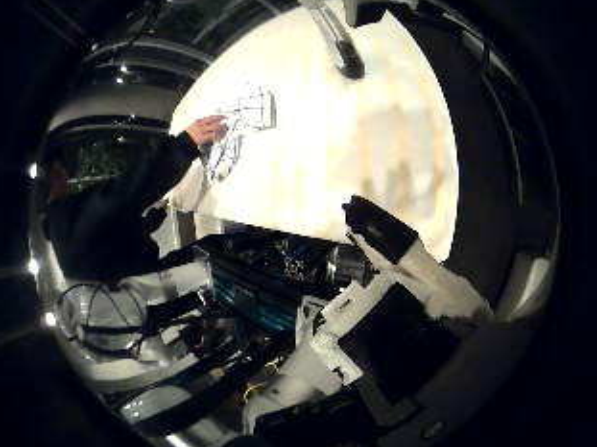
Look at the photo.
Weighing point (407, 156) against point (252, 311) for camera distance, the nearer is point (407, 156).
The distance from the camera to point (294, 188) is 12 inches.
The estimated depth of point (292, 188) from the camera is 12 inches.
